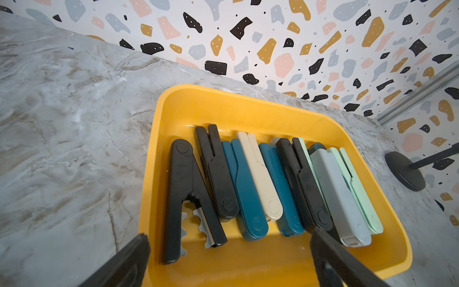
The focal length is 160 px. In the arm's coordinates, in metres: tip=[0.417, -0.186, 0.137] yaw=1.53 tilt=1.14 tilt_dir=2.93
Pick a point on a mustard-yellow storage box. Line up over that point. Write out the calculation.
Mustard-yellow storage box: pixel (223, 99)
Spot straight below the gripper: (191, 258)
Error right in the image ≈ 0.011 m
Error up in the image ≈ 0.186 m
Image right, in the arm's axes = (cos(yaw), sin(yaw)) = (cos(1.53), sin(1.53)) = (0.041, 0.999)
Image up, in the arm's axes = (-sin(yaw), cos(yaw)) = (-0.999, 0.041)
Move = error right × image right + error up × image up = 0.011 × (0.041, 0.999) + 0.186 × (-0.999, 0.041) = (-0.185, 0.019) m
Target = tip + move = (0.417, -0.186) + (-0.185, 0.019) = (0.232, -0.167) m
Length of the move = √((-0.185)² + 0.019²) = 0.186 m
Lined up before the move (within 0.02 m)? 0.186 ≥ 0.02, so no
